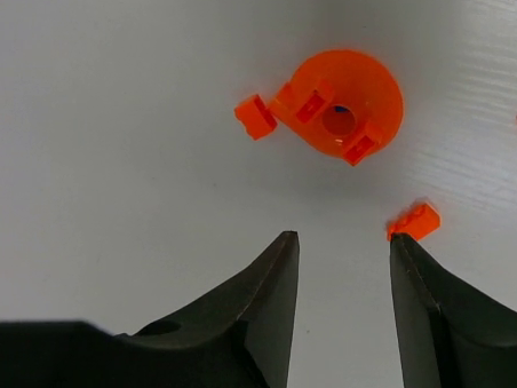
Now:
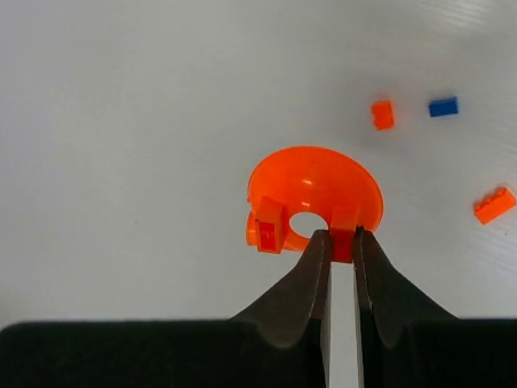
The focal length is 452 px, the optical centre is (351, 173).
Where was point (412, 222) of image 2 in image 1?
[313, 251]
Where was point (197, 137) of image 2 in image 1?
[7, 162]
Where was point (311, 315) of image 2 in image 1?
on the gripper
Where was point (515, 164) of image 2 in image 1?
[436, 175]
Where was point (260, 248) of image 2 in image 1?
moved
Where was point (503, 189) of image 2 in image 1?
[423, 206]
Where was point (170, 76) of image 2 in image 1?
out of view
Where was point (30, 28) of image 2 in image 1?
out of view
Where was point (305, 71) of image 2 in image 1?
[134, 65]
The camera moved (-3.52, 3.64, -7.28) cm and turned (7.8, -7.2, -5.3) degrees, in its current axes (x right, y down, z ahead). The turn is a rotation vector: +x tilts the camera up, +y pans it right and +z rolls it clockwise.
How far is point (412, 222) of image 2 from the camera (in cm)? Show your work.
Match in image 1: (313, 251)
Lens distortion: small
Without the rotation = (313, 251) rotated by (-7.8, 7.2, 5.3) degrees = (359, 315)
Shift in y = 315 − 222 = 93 px
Pixels from centre = 315 − 173 = 142 px
Depth = (focal length × move down − pixels from centre × move ahead) / shift = (452 × 3.64 − 142 × (-7.28)) / 93 = (1645.28 − (-1033.76)) / 93 = 2679.04 / 93 = 28.8 cm
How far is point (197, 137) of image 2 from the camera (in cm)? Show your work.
Match in image 1: (7, 162)
Lens distortion: too large to triangulate
Depth by eye ≈ 31.5 cm
